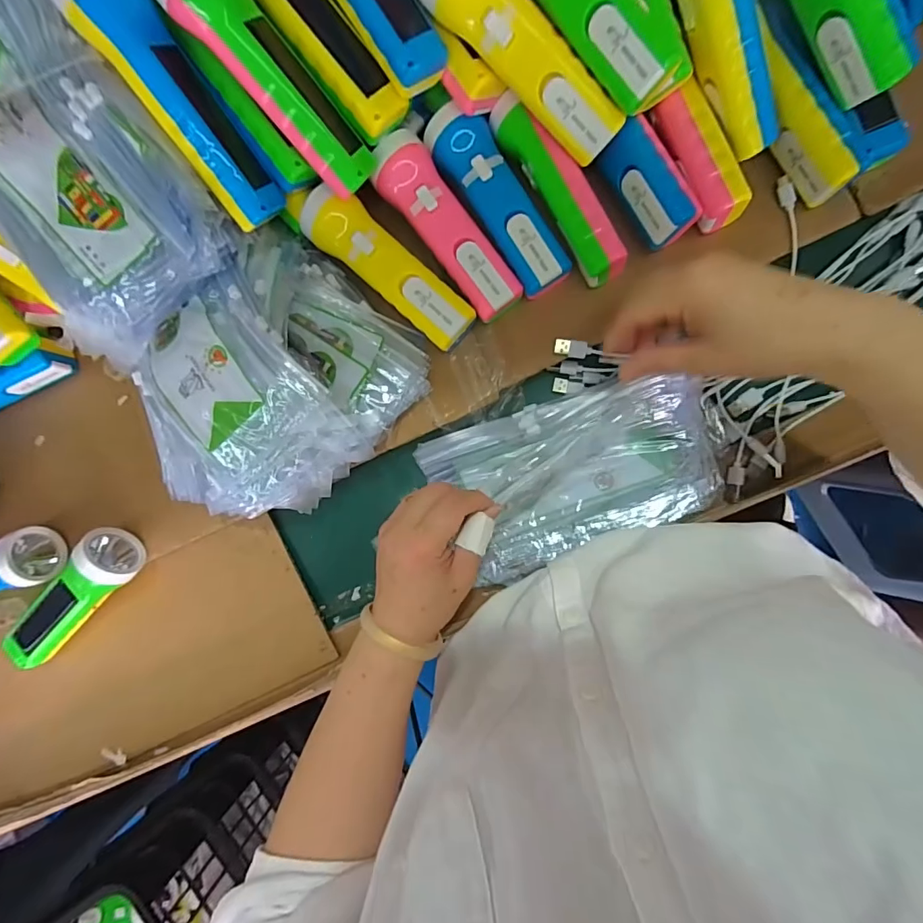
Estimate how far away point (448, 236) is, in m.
0.371
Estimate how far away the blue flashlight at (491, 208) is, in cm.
39.0
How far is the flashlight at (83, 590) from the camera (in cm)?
44.6
